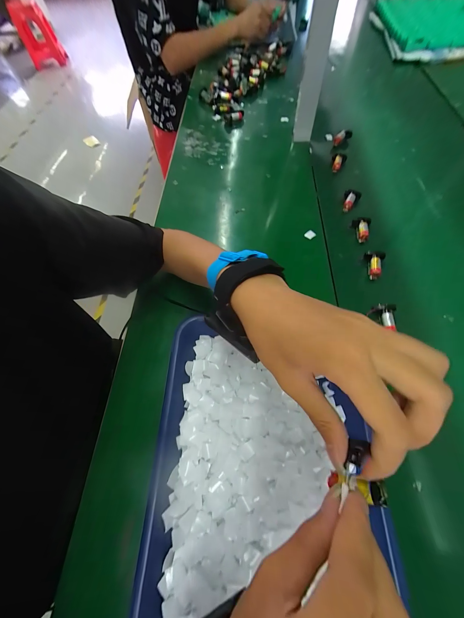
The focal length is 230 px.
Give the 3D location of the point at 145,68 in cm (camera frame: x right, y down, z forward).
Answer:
(-34.3, -95.4, 89.1)

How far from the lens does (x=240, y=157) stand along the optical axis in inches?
21.87

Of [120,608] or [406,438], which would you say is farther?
[120,608]

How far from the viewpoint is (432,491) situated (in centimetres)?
58.7

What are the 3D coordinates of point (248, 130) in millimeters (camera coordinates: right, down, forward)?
(47, -508, 640)

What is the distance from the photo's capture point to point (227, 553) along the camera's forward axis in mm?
232

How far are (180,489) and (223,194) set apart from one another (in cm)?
50.8

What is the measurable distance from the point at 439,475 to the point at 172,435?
756 mm

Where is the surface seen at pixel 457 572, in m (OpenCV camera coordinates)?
(0.475, 0.555, 0.474)

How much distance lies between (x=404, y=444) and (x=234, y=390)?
0.214 meters

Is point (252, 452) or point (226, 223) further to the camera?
point (226, 223)

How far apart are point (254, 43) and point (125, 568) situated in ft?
4.706

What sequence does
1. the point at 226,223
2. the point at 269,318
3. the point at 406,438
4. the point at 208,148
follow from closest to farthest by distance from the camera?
the point at 406,438, the point at 269,318, the point at 226,223, the point at 208,148

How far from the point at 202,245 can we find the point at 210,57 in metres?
0.948

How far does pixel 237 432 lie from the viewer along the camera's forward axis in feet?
0.926

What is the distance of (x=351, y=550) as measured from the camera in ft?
0.343

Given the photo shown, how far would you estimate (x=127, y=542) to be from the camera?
29.6 centimetres

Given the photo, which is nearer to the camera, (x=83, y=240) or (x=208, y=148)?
(x=83, y=240)

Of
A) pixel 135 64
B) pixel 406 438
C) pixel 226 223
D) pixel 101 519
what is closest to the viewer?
pixel 406 438

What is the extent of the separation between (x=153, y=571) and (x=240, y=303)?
0.927 feet

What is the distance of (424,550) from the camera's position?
0.514 metres

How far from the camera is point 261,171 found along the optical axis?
540 millimetres

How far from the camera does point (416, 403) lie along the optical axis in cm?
12.8
